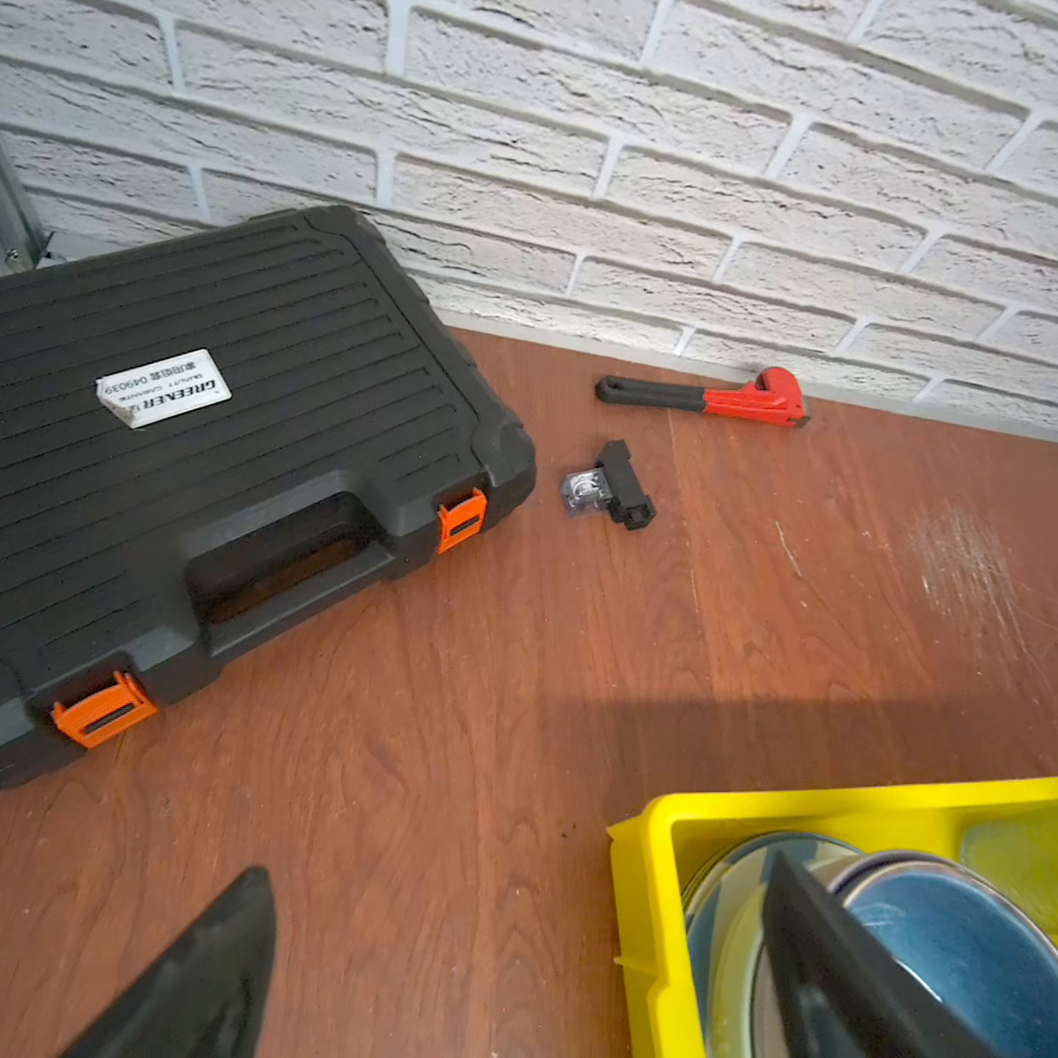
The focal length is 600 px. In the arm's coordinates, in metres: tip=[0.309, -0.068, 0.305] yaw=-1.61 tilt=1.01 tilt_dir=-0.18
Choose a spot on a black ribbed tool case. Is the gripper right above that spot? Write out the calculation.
Black ribbed tool case: pixel (70, 556)
Where the gripper would land: (402, 916)
Gap right in the image ≈ -0.190 m
Gap up in the image ≈ 0.153 m
Image right, in the arm's axes = (cos(yaw), sin(yaw)) = (cos(-1.61), sin(-1.61)) = (-0.039, -0.999)
Image up, in the arm's axes = (-sin(yaw), cos(yaw)) = (0.999, -0.039)
Move = gap right * image right + gap up * image up = -0.190 * (-0.039, -0.999) + 0.153 * (0.999, -0.039) = (0.160, 0.184) m
New position = tip + move = (0.309, -0.068) + (0.160, 0.184) = (0.469, 0.116) m
Length of the move = sqrt(0.160^2 + 0.184^2) = 0.244 m
Lined up (within 0.02 m)? 0.244 >= 0.02, so no
